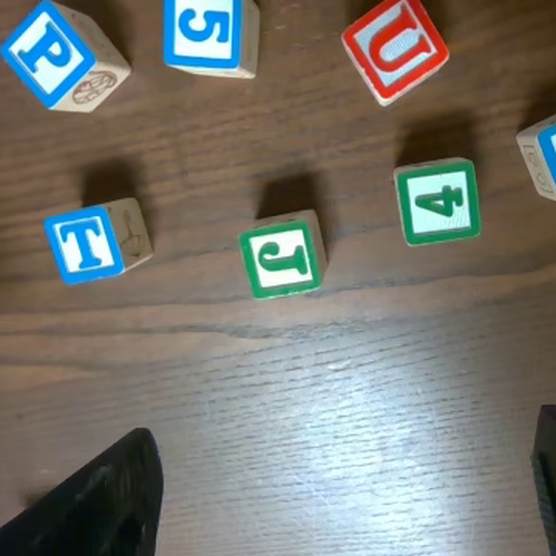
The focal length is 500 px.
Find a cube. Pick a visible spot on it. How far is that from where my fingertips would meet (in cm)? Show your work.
Where the fingertips would meet: at (330, 460), depth ≈ 9.5 cm
Cube: at (61, 53), depth ≈ 19.3 cm
Ahead = object depth − fingertip depth = 19.3 − 9.5 = 9.8 cm
Right of the fingertips ≈ -10.5 cm
Down from the fingertips ≈ -12.1 cm
Distance = √(ahead² + right² + down²) = √(9.8² + (-10.5)² + (-12.1)²) = 18.8 cm
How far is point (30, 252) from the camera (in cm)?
25.0
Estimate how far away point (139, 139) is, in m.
0.229
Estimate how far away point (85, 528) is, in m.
0.069
